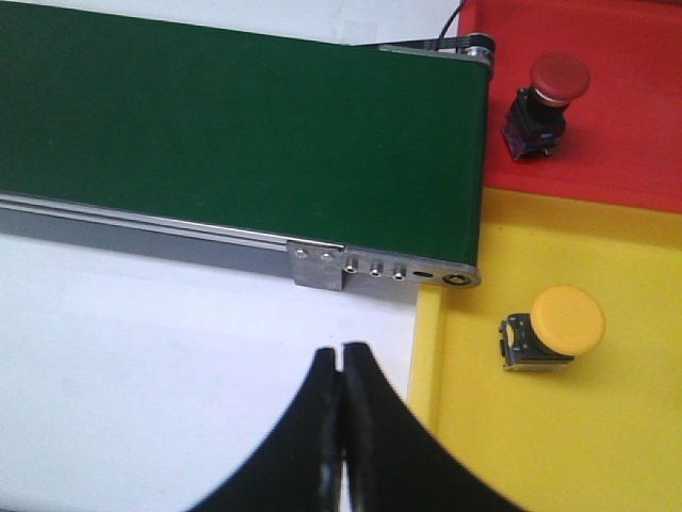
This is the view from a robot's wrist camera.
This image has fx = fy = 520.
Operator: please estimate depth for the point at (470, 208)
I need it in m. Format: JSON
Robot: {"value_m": 0.314}
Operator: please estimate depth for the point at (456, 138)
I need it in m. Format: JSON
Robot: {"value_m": 0.334}
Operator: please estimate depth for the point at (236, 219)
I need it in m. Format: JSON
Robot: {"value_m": 0.309}
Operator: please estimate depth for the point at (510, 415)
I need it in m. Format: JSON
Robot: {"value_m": 0.331}
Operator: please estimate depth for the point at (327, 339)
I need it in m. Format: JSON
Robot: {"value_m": 0.352}
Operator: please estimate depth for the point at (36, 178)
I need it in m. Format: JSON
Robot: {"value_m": 0.319}
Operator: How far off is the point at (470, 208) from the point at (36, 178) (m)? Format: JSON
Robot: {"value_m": 0.261}
